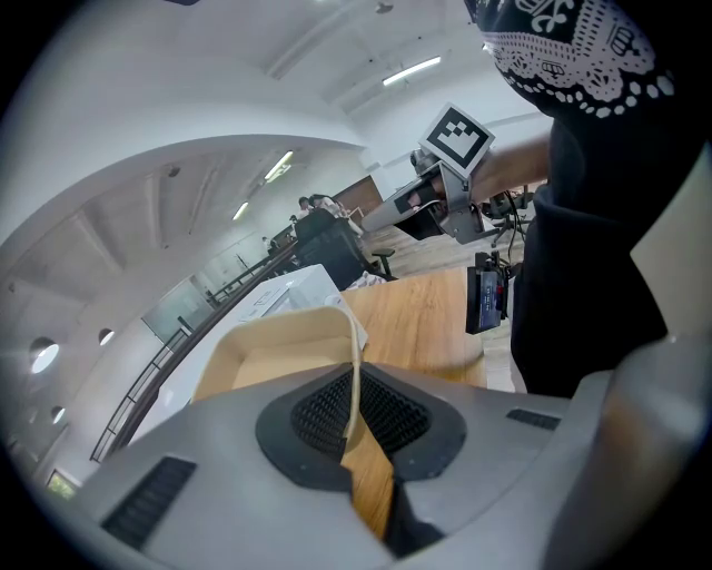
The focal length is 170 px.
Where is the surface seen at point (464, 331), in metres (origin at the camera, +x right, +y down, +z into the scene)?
(0.245, 0.111, 0.329)

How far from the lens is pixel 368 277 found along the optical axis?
1.373m

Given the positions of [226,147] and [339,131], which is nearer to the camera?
[226,147]

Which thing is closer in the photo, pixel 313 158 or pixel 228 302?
pixel 228 302

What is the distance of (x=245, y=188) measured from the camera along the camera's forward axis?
13.079 feet

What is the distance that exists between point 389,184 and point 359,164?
1.073 meters

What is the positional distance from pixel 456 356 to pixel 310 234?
1233 millimetres

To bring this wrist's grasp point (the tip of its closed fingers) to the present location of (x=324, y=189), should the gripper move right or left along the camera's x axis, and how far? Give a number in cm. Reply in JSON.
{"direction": "left", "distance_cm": 98.1}

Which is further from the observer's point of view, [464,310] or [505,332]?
[505,332]

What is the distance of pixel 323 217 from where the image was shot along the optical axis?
4.164ft

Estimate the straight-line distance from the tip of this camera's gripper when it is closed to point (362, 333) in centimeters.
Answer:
32.8

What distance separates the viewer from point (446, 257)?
2.114 meters

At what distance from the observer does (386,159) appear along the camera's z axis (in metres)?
3.898

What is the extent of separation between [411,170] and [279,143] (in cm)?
348.5

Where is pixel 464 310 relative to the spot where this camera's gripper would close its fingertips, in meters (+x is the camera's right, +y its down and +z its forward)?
(0.265, 0.017, 0.263)

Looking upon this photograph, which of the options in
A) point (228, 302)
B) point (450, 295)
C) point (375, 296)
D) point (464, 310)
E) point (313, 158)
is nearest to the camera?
point (464, 310)

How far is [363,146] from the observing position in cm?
359.7

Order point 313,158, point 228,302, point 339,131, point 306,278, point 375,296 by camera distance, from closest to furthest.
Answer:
point 306,278, point 375,296, point 228,302, point 339,131, point 313,158

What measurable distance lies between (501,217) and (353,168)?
14.313 feet

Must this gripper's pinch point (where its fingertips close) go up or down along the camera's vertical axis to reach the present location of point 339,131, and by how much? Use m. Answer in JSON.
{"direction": "up", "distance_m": 3.053}

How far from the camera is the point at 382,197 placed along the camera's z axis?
15.564 ft

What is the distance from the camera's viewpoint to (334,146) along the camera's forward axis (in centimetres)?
267.9

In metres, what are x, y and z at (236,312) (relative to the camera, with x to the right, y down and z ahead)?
(-0.297, 0.076, 0.363)

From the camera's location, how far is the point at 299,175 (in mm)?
4514

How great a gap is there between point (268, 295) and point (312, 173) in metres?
5.572

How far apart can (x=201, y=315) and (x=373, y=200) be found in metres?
6.426

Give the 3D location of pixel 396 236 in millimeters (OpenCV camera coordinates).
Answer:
(921, -1015, 3610)
